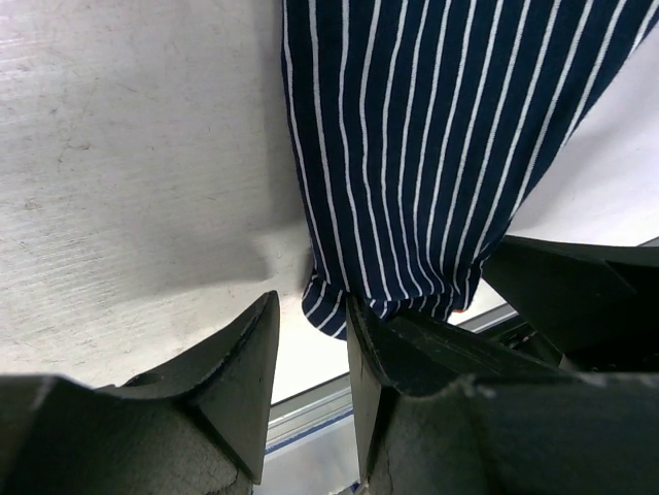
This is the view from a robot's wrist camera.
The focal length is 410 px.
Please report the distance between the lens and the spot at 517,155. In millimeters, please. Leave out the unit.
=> 138
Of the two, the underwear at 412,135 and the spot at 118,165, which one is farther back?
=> underwear at 412,135
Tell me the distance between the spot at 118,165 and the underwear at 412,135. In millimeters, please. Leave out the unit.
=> 83
